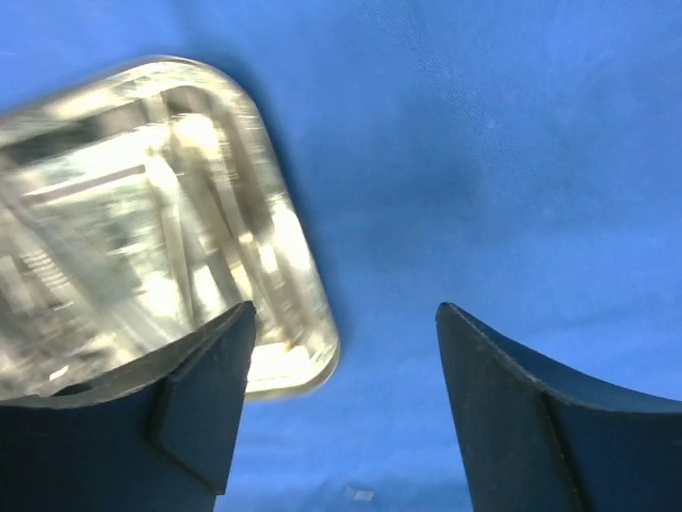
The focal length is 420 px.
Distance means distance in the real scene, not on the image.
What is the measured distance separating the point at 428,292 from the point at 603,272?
0.075 metres

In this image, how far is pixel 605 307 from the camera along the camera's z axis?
18.6 cm

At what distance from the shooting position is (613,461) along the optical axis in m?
0.055

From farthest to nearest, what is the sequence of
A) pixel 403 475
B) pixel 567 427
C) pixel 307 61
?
pixel 403 475
pixel 307 61
pixel 567 427

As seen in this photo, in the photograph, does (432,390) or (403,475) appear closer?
(432,390)

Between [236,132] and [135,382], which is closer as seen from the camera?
[135,382]

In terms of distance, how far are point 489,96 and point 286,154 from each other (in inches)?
3.26

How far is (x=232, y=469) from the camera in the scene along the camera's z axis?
27.0 centimetres

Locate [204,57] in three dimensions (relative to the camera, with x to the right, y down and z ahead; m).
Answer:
(-0.057, -0.080, 0.163)

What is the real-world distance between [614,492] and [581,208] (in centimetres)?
13.8

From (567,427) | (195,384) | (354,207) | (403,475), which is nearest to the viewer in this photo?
(567,427)

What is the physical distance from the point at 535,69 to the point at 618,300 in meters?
0.106

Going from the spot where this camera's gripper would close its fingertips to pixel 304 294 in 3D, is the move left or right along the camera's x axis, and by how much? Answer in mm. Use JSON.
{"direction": "left", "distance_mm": 20}

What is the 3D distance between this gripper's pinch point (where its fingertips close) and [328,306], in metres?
0.056

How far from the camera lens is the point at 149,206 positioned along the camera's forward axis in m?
0.193

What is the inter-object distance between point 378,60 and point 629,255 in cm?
13.0

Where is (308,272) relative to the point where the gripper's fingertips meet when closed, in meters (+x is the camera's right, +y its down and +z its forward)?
(-0.018, -0.013, 0.045)

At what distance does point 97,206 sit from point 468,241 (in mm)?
173

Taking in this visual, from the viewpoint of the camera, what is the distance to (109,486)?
0.063m

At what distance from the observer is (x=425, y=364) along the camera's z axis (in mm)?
212

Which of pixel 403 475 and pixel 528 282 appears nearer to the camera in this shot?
pixel 528 282

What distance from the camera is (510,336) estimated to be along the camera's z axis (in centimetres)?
19.9

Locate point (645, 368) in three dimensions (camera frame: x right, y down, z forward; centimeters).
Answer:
(14.0, 5.0, 19.6)

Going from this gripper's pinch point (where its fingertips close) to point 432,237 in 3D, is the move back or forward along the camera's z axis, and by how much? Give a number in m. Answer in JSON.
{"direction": "forward", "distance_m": 0.033}

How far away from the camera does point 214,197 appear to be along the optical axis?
186 mm

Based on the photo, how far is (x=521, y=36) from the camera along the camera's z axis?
0.146 metres

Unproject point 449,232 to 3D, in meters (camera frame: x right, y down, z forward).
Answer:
(0.043, -0.013, 0.180)
